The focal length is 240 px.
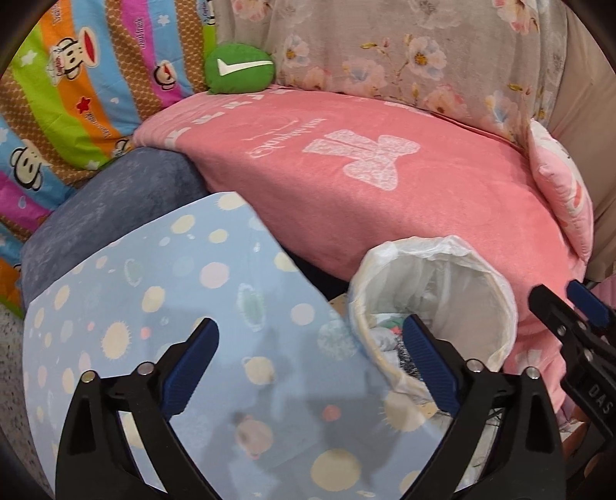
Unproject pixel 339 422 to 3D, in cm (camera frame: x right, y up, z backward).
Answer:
(3.3, -18.2, -19.9)

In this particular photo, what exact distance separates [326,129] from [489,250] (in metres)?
0.479

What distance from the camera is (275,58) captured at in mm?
880

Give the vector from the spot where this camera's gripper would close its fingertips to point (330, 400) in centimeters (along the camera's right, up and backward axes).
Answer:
(2.3, -12.7, -8.5)

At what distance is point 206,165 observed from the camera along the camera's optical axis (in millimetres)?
578

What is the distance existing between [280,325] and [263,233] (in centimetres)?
16.3

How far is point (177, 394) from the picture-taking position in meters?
0.064

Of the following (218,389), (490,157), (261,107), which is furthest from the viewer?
(261,107)

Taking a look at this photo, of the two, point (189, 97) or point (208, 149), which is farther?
point (189, 97)

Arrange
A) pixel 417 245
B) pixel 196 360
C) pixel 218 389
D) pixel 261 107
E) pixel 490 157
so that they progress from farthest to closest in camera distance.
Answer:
1. pixel 261 107
2. pixel 490 157
3. pixel 417 245
4. pixel 218 389
5. pixel 196 360

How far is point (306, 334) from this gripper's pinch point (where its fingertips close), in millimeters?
154

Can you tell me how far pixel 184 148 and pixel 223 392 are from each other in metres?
0.657

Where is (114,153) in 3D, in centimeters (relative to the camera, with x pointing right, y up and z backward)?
(-78.8, 39.0, -66.1)

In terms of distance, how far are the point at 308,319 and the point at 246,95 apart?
981 mm

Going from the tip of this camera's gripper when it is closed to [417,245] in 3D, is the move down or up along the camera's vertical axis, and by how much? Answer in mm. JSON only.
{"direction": "up", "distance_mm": 41}

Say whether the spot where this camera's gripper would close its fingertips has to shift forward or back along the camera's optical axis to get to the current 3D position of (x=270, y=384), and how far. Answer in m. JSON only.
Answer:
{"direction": "forward", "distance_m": 0.097}

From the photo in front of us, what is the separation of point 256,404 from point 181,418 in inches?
3.75

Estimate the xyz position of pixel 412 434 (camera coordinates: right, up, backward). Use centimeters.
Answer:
(11.4, -20.4, -18.1)

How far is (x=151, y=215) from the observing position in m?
0.584

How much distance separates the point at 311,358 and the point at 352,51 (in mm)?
1032

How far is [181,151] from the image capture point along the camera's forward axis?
606 millimetres

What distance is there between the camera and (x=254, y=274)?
1.072 ft

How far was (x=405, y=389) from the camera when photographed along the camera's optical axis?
0.207 metres

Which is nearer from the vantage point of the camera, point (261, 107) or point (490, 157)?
point (490, 157)

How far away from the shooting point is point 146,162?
24.23 inches

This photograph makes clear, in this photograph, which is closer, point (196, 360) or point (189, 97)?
point (196, 360)

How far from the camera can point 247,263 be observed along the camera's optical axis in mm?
341
